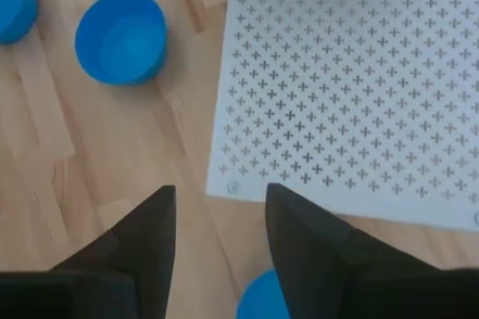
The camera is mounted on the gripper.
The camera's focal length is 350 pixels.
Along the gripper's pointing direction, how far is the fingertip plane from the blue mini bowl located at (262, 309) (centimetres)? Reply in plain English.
The fingertips would draw level with the blue mini bowl located at (262, 309) after a forward move of 19.3cm.

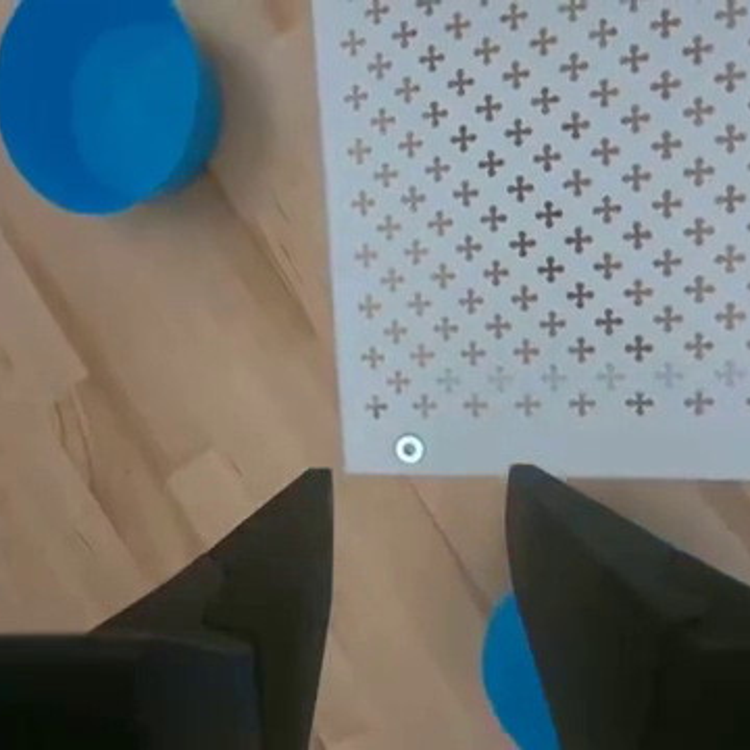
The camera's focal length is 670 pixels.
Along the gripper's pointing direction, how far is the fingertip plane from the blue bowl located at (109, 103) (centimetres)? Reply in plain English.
The fingertips would draw level with the blue bowl located at (109, 103) after a forward move of 30.7cm.

